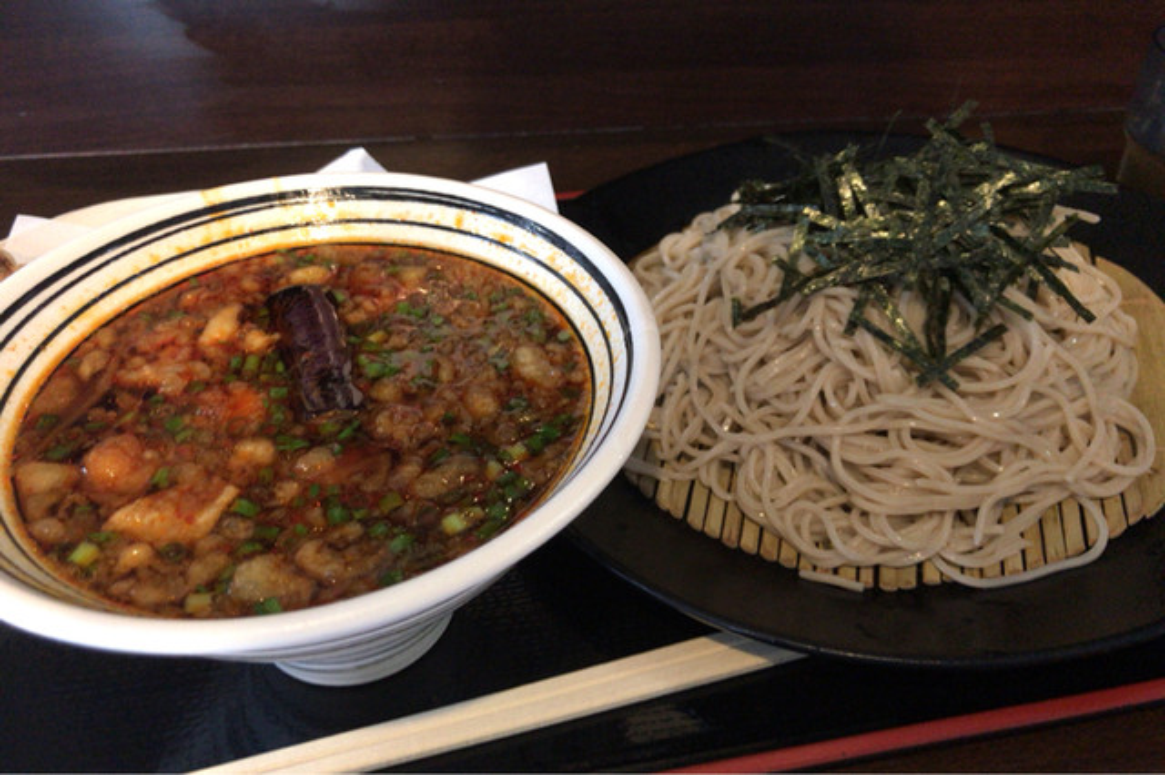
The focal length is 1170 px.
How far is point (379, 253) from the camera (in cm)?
33.3
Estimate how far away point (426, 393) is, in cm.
29.8
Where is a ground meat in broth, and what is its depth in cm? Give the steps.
Pixel: (275, 475)
Edge pixels: (19, 497), (587, 366)
Apparent size = √((587 − 19)² + (497 − 366)²) = 583 px
Actual size ≈ 14.3 cm
Depth = focal length × actual size ÷ apparent size = 1170 × 14.3 ÷ 583 = 28.7 cm
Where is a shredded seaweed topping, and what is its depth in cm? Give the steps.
Pixel: (921, 235)
Edge pixels: (721, 224), (1114, 188)
Apparent size = √((1114 − 721)² + (224 − 188)²) = 395 px
Actual size ≈ 13.5 cm
Depth = focal length × actual size ÷ apparent size = 1170 × 13.5 ÷ 395 = 40.0 cm
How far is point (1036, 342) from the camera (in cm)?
40.0
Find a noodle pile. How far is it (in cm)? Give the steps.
Pixel: (880, 421)
Edge pixels: (665, 370), (1149, 464)
Apparent size = √((1149 − 665)² + (464 − 370)²) = 493 px
Actual size ≈ 16.8 cm
Depth = focal length × actual size ÷ apparent size = 1170 × 16.8 ÷ 493 = 39.9 cm
